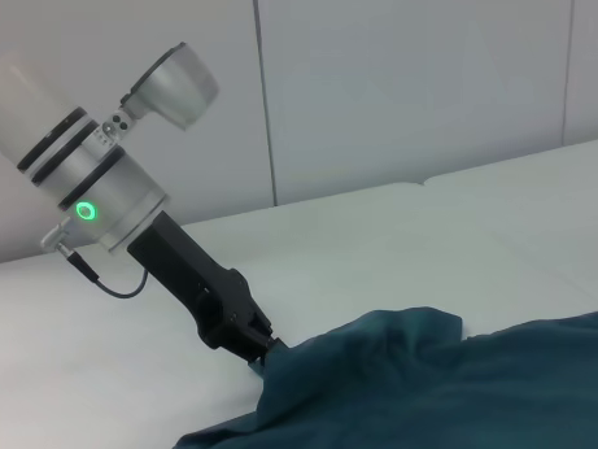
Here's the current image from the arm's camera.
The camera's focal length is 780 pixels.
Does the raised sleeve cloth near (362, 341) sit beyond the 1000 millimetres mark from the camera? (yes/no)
No
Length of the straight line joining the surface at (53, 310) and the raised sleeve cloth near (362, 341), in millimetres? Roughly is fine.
Approx. 293 millimetres
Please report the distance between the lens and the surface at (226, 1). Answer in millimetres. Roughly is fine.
Approx. 750 millimetres
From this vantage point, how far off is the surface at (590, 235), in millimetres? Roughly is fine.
Approx. 721 millimetres
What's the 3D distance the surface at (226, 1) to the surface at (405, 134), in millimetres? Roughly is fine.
Approx. 245 millimetres
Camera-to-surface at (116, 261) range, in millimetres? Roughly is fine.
Approx. 771 millimetres
